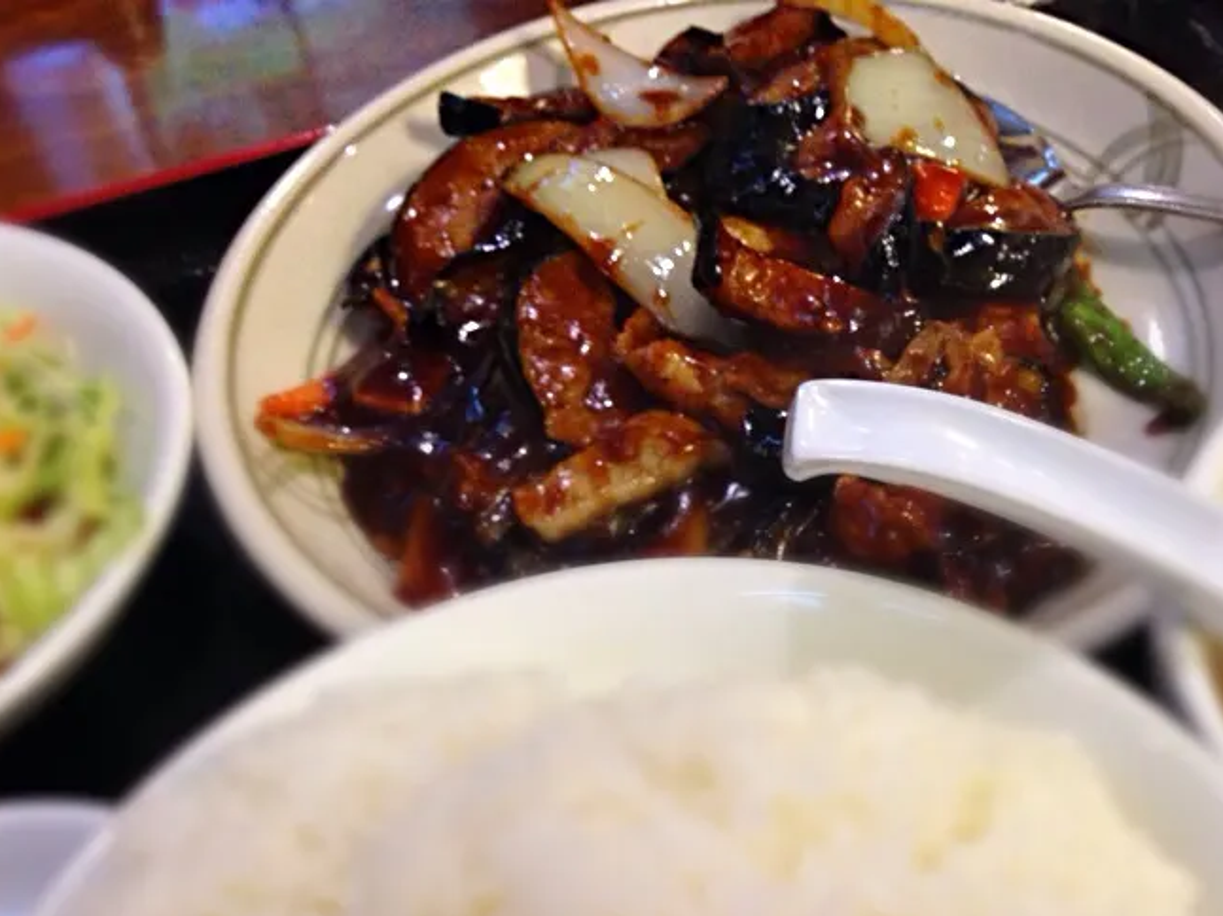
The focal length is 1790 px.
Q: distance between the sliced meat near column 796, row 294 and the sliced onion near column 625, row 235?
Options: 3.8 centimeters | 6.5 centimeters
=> 3.8 centimeters
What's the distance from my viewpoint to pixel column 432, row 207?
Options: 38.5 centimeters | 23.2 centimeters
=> 38.5 centimeters
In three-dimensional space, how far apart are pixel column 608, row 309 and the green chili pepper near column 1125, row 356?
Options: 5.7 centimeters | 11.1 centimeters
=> 11.1 centimeters
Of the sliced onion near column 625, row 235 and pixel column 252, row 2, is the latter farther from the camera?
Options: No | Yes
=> Yes
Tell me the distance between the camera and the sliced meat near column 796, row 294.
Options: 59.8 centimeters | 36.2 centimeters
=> 36.2 centimeters
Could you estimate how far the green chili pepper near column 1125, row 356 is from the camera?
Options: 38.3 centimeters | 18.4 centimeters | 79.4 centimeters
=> 38.3 centimeters
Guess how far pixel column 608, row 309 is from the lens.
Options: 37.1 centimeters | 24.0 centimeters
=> 37.1 centimeters
